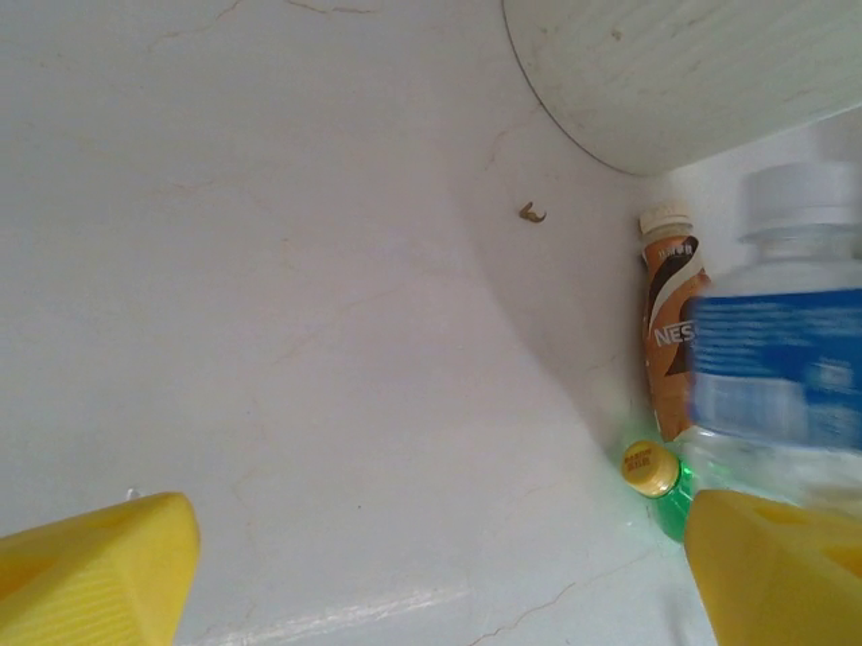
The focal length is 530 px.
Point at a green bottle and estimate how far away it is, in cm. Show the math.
Position in the image: (656, 474)
Edge pixels: (649, 498), (689, 468)
Size in pixels = √((689 − 649)² + (498 − 468)²) = 50 px
True size ≈ 3.0 cm
Depth = focal length × true size / size in pixels = 530 × 3.0 / 50 = 31.8 cm
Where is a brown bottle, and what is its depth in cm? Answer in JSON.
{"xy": [671, 255], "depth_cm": 35.7}
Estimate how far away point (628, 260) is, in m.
0.377
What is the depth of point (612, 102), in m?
0.323
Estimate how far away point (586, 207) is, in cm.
36.4
